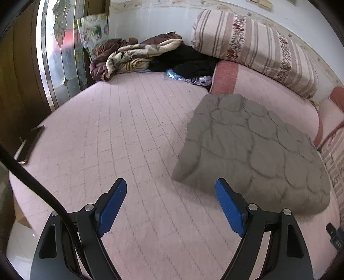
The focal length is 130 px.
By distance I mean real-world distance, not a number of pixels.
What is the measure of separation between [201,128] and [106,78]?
0.537 m

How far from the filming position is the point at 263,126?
0.265 meters

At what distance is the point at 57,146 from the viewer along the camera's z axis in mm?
259

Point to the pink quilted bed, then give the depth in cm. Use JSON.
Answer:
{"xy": [129, 129], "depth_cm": 34.1}

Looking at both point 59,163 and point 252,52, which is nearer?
point 59,163

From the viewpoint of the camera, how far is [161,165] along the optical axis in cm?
27.5

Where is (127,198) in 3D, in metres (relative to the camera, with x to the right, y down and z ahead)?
(-0.078, 0.098, 0.212)

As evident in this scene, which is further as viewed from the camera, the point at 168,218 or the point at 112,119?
the point at 112,119

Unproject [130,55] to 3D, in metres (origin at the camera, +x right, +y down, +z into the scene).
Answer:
(-0.214, -0.463, 0.557)

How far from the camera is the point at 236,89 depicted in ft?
1.733

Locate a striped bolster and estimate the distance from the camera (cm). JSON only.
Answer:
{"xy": [253, 49], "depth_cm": 41.9}

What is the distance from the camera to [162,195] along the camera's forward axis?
0.230 meters

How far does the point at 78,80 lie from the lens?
699mm

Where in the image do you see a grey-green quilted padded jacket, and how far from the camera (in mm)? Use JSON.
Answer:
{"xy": [253, 148], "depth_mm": 217}

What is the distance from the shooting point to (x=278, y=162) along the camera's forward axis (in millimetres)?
202

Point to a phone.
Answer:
[32, 140]

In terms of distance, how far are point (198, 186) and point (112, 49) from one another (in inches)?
34.35

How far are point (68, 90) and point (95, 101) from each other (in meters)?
0.534

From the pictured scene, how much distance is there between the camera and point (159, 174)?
26.0 cm

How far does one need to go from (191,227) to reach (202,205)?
4.9 centimetres

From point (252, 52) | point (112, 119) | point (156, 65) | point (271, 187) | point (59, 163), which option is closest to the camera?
point (271, 187)
